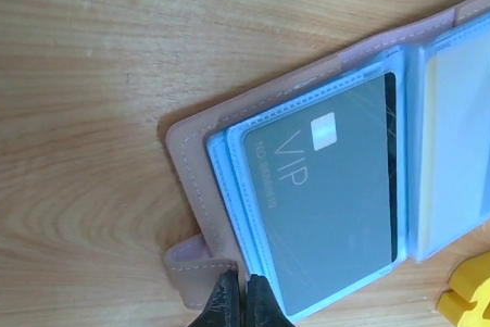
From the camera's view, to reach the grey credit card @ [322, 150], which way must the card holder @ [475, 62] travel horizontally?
Left.
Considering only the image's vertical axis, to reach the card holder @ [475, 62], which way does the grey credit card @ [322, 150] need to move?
Up.
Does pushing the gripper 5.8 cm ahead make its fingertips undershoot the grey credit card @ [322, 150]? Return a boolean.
False
